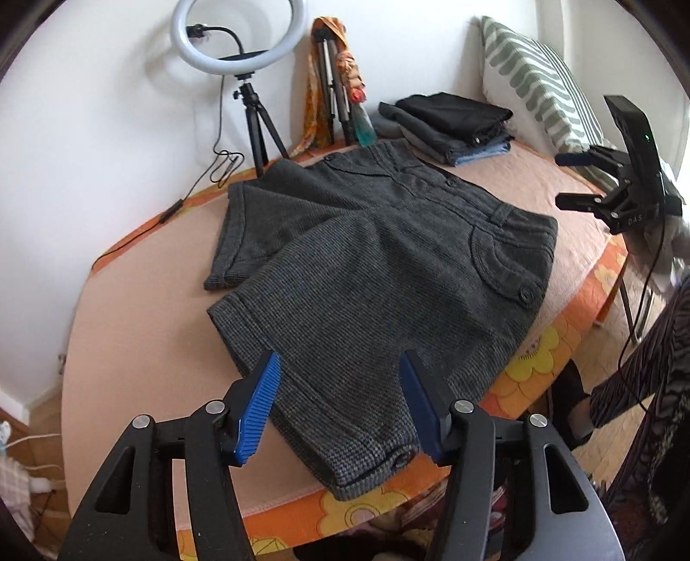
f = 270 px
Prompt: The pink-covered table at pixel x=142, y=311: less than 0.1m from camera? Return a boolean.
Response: False

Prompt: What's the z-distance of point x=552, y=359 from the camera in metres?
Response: 0.190

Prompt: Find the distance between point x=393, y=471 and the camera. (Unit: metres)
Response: 0.140

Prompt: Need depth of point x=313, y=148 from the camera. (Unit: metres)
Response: 0.557

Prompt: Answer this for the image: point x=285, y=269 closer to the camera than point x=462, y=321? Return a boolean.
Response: False

